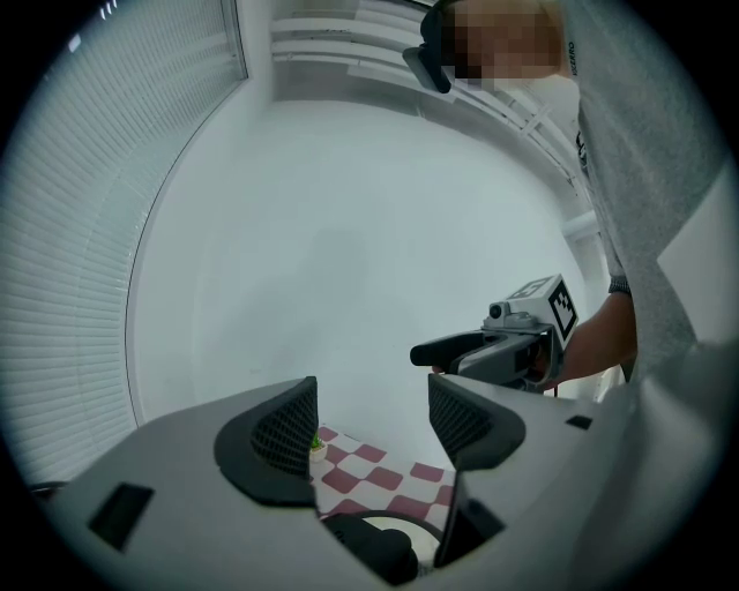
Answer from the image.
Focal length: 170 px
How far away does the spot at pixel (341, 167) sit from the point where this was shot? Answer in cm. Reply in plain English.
The estimated depth of the spot at pixel (341, 167) from the camera is 73.3 centimeters.

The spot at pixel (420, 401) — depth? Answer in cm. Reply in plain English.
The spot at pixel (420, 401) sits 64.6 centimeters from the camera.

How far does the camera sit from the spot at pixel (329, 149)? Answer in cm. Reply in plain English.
In this image, the depth of the spot at pixel (329, 149) is roughly 74.0 centimeters.

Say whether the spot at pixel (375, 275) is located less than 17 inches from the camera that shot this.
no

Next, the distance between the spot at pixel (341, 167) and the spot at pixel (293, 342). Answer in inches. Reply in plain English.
The real-world distance between the spot at pixel (341, 167) and the spot at pixel (293, 342) is approximately 31.9 inches.

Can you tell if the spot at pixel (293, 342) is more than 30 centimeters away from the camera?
yes

